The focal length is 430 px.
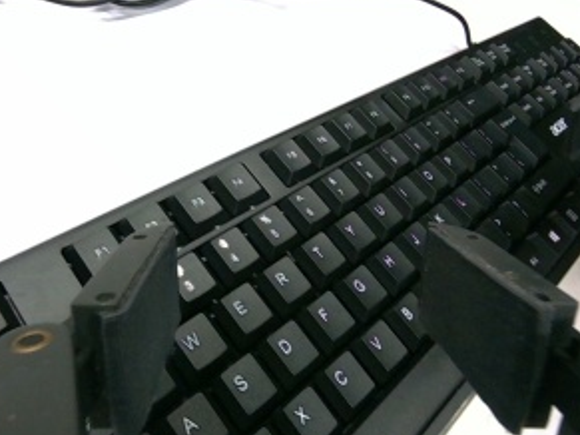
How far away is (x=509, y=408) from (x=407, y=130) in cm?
15.8

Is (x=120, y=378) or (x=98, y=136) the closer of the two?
(x=120, y=378)

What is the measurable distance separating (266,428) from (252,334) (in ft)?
0.090

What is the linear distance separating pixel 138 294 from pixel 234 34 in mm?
211

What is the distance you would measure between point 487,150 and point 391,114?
5.4cm

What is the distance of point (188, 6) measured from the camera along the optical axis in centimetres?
24.8

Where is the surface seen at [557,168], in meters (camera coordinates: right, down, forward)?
(0.146, -0.027, 0.244)

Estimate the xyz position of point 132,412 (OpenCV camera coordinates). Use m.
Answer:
(-0.027, 0.033, 0.071)

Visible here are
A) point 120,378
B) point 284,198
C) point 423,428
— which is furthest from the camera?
point 284,198

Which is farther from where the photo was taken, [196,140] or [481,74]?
[481,74]

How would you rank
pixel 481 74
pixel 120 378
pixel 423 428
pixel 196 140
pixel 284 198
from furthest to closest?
pixel 481 74 → pixel 196 140 → pixel 284 198 → pixel 423 428 → pixel 120 378

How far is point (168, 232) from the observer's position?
96 mm

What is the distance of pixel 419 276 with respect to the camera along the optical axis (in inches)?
6.93

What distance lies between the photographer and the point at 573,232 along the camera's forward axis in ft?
0.724

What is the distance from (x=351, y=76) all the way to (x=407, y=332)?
0.539 feet

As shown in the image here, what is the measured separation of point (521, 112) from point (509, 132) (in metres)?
0.026

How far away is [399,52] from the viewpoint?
0.293 m

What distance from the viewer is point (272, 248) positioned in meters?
0.155

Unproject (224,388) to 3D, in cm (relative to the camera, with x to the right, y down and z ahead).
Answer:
(-1.9, 5.0, 12.5)

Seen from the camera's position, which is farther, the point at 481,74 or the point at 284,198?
the point at 481,74

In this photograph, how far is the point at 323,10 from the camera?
0.291m

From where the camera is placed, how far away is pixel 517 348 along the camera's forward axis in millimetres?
74

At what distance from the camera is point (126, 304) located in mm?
68
